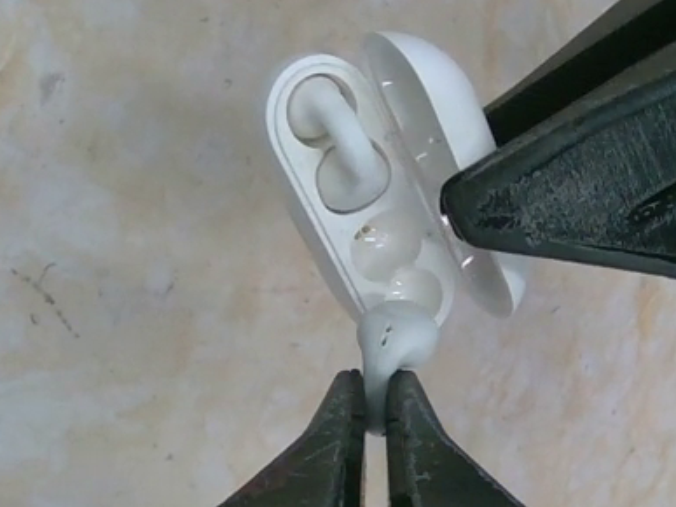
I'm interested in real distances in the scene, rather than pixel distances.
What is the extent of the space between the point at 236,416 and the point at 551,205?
0.669 feet

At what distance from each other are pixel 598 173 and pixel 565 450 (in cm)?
35.8

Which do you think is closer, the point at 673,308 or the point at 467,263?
the point at 467,263

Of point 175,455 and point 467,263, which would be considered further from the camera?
point 175,455

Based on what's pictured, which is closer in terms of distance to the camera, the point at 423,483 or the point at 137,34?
the point at 423,483

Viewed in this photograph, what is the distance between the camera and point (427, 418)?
11.5 cm

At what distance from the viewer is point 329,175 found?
0.15 metres

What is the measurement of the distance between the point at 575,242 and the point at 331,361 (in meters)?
0.20

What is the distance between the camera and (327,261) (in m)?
0.16

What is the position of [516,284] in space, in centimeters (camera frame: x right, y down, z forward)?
(3.7, 0.6, 15.2)

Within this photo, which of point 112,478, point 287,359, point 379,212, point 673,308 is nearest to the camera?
point 379,212

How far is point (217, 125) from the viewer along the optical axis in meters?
0.28

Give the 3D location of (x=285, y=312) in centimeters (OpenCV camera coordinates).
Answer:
(-2.1, 2.4, 31.2)

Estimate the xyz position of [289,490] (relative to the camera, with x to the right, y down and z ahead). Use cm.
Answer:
(-0.6, 2.8, 8.8)

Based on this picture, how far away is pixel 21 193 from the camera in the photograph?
245 millimetres

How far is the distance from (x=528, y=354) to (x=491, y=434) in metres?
0.05

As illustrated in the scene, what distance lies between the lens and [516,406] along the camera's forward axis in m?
0.41

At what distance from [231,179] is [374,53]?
144mm

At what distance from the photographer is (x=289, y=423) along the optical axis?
32.6 centimetres

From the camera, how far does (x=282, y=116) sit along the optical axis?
5.96 inches

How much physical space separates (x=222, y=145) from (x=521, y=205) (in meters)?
0.16

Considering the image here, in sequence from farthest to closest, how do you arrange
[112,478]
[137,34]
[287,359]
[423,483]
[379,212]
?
[287,359] > [112,478] > [137,34] > [379,212] > [423,483]

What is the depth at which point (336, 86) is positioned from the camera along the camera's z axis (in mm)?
152
